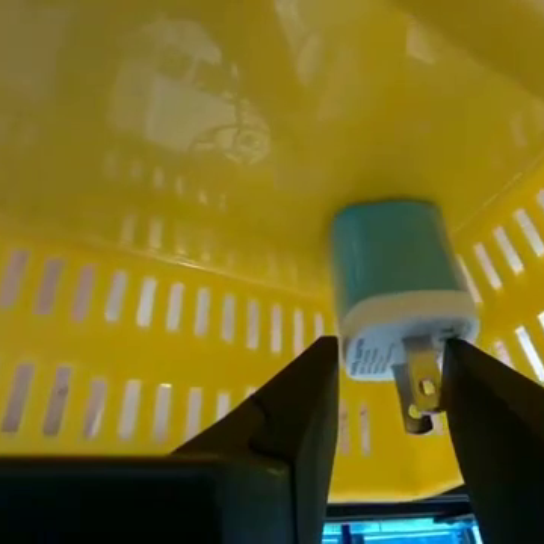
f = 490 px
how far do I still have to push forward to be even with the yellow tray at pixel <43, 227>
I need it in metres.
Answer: 0.014
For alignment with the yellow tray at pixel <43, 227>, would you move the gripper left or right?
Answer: left
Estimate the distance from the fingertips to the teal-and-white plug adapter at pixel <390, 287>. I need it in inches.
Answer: 0.7
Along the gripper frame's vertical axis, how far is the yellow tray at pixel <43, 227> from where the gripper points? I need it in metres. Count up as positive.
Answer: 0.026
